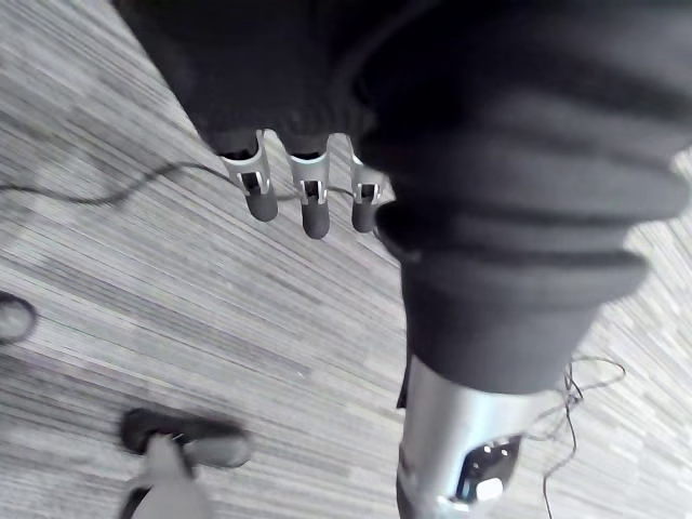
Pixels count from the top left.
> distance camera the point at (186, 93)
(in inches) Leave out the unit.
3.4
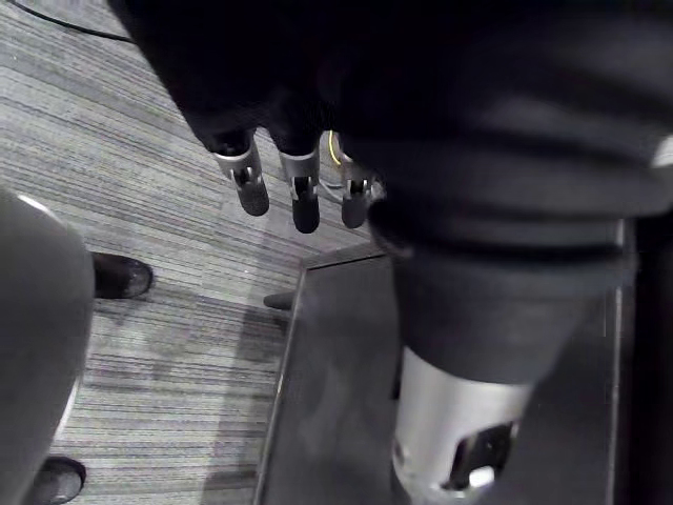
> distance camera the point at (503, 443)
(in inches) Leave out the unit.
3.1
